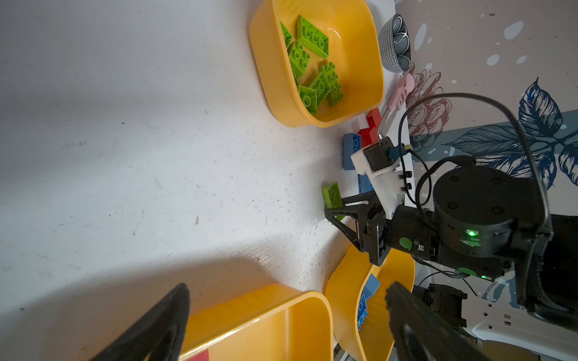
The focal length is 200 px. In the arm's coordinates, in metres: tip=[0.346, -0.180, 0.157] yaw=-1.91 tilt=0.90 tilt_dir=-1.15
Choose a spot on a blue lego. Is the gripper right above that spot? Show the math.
Blue lego: pixel (370, 291)
Going straight down, the gripper lands at: (187, 244)
Offset right in the picture ≈ 0.302 m
Offset up in the picture ≈ -0.113 m
Picture right, in the arm's axes = (cos(yaw), sin(yaw)) = (cos(-1.91), sin(-1.91)) = (-0.333, -0.943)
Picture up, in the arm's axes = (-sin(yaw), cos(yaw)) = (0.943, -0.333)
Move = offset right × picture right + offset up × picture up = 0.302 × (-0.333, -0.943) + (-0.113) × (0.943, -0.333) = (-0.207, -0.247) m
Goal = tip + move = (0.346, -0.180) + (-0.207, -0.247) = (0.139, -0.427) m
Distance to move = √((-0.207)² + (-0.247)²) = 0.322 m
Lined up (within 0.02 m)? 0.322 ≥ 0.02, so no
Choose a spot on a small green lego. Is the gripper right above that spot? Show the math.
Small green lego: pixel (336, 95)
Going straight down, the gripper lands at: (187, 244)
Offset right in the picture ≈ 0.221 m
Offset up in the picture ≈ 0.206 m
Picture right, in the arm's axes = (cos(yaw), sin(yaw)) = (cos(-1.91), sin(-1.91)) = (-0.333, -0.943)
Picture up, in the arm's axes = (-sin(yaw), cos(yaw)) = (0.943, -0.333)
Move = offset right × picture right + offset up × picture up = 0.221 × (-0.333, -0.943) + 0.206 × (0.943, -0.333) = (0.121, -0.277) m
Goal = tip + move = (0.346, -0.180) + (0.121, -0.277) = (0.467, -0.457) m
Distance to move = √(0.121² + (-0.277)²) = 0.302 m
Lined up (within 0.02 m)? 0.302 ≥ 0.02, so no
